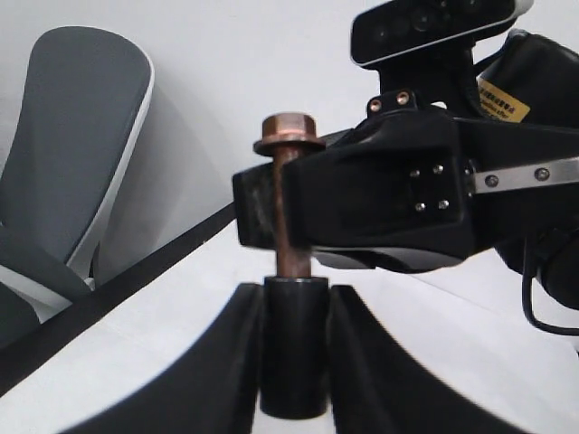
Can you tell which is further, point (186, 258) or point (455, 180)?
point (186, 258)

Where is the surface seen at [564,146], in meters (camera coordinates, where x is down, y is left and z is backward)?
(-0.016, -0.085, -0.139)

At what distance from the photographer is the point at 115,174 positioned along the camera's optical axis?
63.3cm

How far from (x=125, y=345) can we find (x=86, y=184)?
0.903 feet

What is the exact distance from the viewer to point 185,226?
0.914 m

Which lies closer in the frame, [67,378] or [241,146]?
[67,378]

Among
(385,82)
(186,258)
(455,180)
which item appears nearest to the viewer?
(455,180)

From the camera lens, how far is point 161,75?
808 mm

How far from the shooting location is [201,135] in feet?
2.681

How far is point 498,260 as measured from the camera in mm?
682

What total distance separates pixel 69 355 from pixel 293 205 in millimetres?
459

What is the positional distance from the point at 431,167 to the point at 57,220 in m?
0.702

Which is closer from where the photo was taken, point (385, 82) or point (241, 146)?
point (385, 82)

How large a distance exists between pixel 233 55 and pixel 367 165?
2.141ft

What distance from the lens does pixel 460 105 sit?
19.1cm

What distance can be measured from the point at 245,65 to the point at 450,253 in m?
0.645

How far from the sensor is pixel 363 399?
7.4 cm

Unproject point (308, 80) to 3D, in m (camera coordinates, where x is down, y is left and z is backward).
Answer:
(-0.180, -0.029, -0.690)

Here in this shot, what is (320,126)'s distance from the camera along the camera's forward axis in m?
0.709

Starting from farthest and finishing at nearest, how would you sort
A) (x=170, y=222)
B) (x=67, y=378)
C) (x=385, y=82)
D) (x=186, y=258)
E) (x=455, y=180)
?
(x=170, y=222)
(x=186, y=258)
(x=67, y=378)
(x=385, y=82)
(x=455, y=180)

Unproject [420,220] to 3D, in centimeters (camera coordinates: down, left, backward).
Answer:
(0.7, -4.1, -14.2)

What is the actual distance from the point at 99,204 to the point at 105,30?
36.6 centimetres

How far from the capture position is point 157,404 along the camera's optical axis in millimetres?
65
